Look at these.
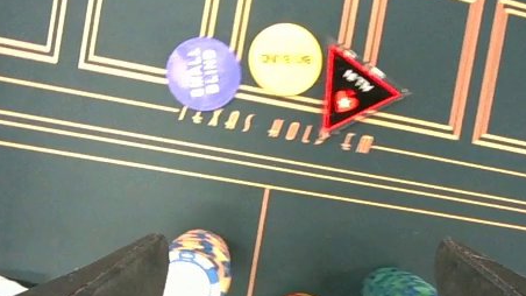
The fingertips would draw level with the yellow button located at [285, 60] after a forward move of 183 millimeters.
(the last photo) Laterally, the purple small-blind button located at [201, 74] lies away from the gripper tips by 68 millimeters left.
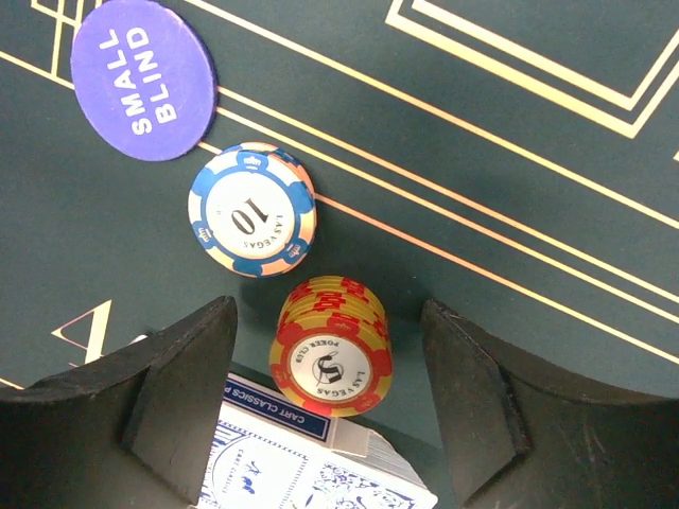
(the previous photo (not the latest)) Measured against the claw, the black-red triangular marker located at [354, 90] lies right.
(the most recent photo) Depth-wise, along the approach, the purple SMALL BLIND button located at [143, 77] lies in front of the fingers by 44 millimeters.
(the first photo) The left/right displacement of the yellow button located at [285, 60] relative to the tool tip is 14 millimeters left.
